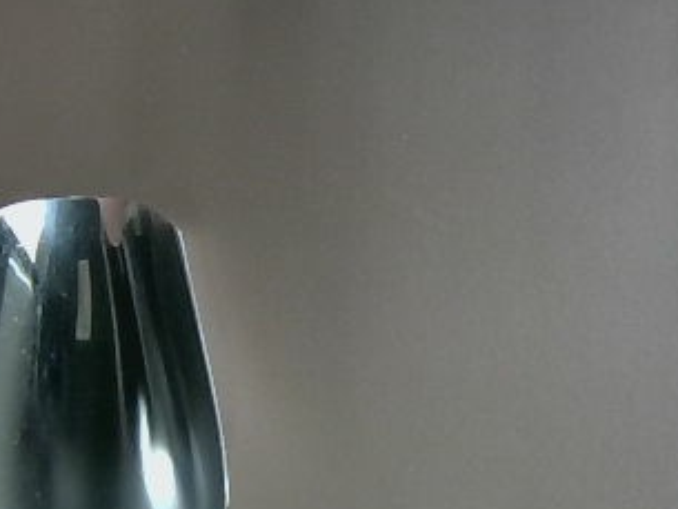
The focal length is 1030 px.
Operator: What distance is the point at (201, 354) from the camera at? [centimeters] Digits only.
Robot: 31.6
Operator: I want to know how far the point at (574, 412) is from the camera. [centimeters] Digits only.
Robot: 35.2
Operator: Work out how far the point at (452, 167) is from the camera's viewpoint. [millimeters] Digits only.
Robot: 355
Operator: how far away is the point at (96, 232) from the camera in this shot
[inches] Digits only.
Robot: 13.2
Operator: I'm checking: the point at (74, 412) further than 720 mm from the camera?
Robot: No
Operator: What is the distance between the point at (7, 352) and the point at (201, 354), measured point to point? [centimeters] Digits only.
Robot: 6.2
